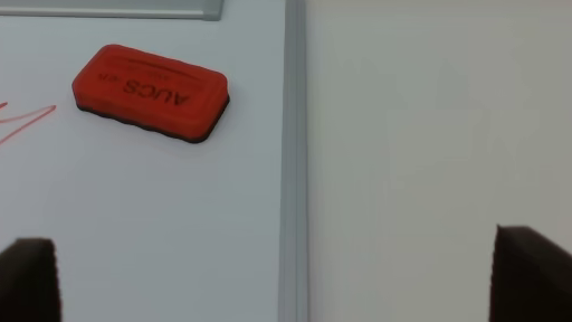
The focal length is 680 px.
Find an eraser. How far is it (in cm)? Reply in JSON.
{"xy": [172, 97], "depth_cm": 45.6}
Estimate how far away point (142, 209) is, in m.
0.417
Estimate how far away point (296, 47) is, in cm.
51.9
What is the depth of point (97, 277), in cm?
38.3
